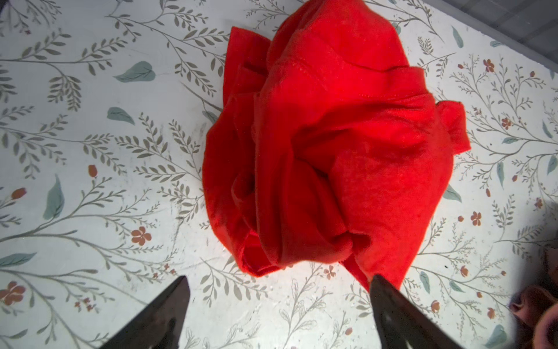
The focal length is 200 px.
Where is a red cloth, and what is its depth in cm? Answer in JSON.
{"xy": [334, 141], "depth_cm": 13.3}
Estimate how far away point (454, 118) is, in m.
0.159
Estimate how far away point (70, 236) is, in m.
0.154
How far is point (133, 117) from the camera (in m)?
0.172
